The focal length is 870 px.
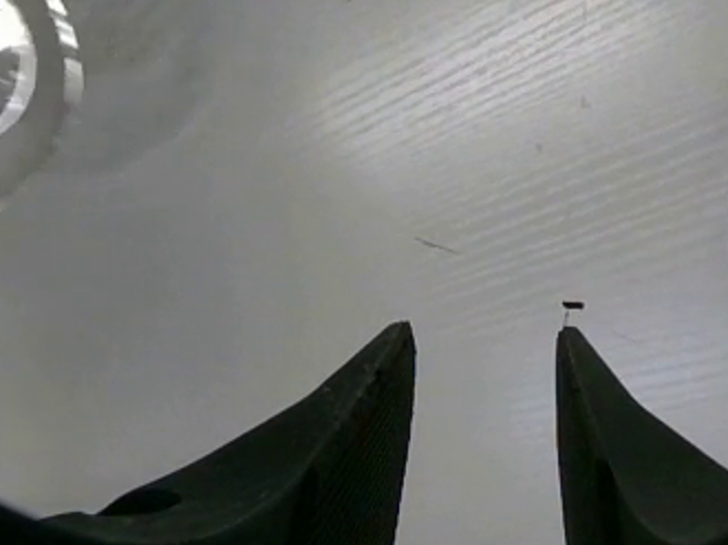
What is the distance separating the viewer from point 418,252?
326 mm

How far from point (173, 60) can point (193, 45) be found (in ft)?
0.041

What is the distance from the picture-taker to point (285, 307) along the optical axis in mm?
369

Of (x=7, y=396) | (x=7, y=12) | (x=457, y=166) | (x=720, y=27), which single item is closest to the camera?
(x=720, y=27)

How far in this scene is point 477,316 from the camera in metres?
0.324

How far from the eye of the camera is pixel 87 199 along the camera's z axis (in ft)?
1.320

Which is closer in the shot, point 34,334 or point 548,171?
point 548,171

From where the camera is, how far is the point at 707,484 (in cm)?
7.8

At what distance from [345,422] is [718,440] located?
232 mm

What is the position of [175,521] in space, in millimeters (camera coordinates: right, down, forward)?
(-14, 19, 72)

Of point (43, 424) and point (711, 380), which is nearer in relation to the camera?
point (711, 380)

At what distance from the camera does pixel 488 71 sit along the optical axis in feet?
0.932

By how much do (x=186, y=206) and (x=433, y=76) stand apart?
0.131 meters

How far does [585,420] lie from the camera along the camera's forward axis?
0.100 m

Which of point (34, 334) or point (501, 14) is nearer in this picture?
point (501, 14)

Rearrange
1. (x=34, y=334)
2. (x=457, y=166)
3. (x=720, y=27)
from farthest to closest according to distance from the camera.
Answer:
(x=34, y=334)
(x=457, y=166)
(x=720, y=27)

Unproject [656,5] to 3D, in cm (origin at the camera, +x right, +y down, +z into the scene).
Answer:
(8.8, -8.1, 24.8)

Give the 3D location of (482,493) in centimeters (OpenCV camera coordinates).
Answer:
(4.9, 9.0, 35.5)

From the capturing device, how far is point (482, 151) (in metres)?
0.297

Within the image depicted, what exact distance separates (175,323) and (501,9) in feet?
0.694

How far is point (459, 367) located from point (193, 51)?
15.8cm

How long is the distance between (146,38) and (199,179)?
58 millimetres

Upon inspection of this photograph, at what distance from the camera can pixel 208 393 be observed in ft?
1.354
